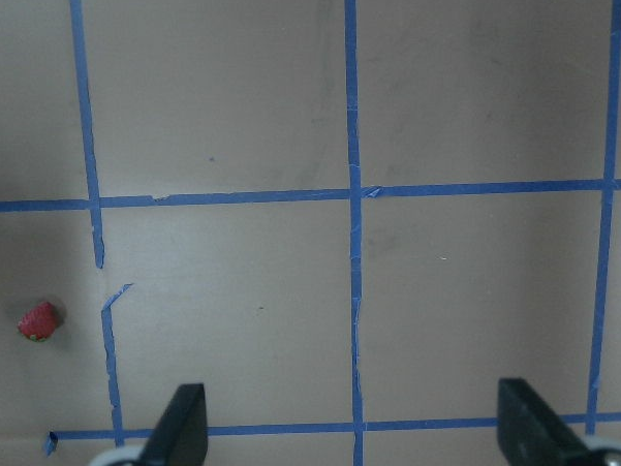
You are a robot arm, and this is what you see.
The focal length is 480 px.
Straight-line range from the fingertips to the strawberry: 38.9 centimeters.
